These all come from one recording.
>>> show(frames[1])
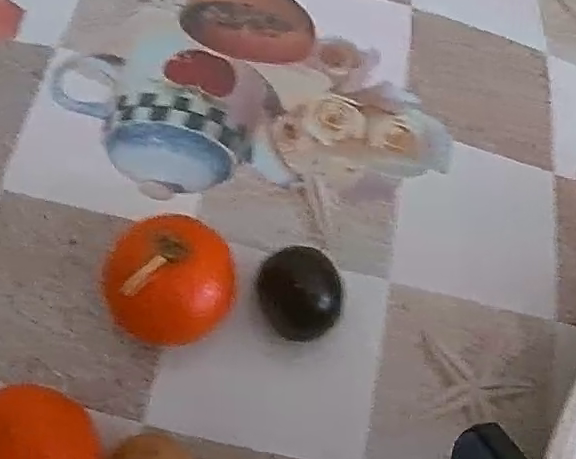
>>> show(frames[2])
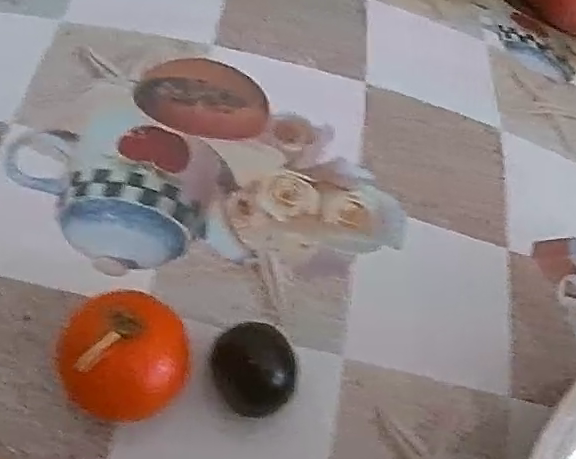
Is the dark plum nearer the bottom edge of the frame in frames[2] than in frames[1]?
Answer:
yes
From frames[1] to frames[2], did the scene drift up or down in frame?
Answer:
down
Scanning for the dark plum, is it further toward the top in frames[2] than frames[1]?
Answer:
no
